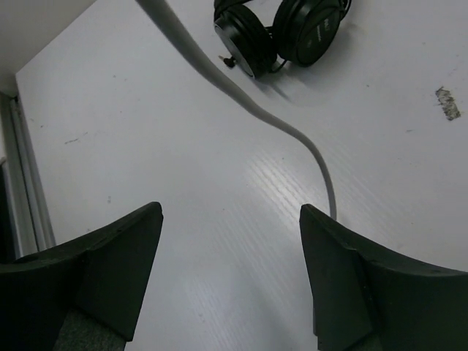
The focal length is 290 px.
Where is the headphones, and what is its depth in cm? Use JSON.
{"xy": [303, 31], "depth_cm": 24.0}
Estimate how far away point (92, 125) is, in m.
0.382
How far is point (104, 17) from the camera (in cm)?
47.8
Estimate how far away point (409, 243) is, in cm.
20.0
